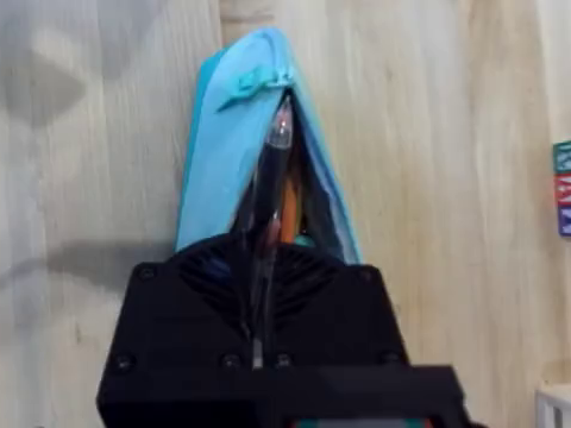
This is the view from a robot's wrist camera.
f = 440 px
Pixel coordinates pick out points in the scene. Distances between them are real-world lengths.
[INFO] distance between the point at column 110, row 294 and the point at column 378, row 234: 8.7 inches
[INFO] the point at column 174, row 220 distance from viewpoint: 12.7 inches
[INFO] the point at column 92, row 167 depth (from camera): 12.0 inches
[INFO] the point at column 238, row 155 distance from viewpoint: 9.8 inches
[INFO] closer: the point at column 378, row 234 or the point at column 41, row 227: the point at column 41, row 227
[INFO] the point at column 77, row 408 distance from viewpoint: 11.7 inches
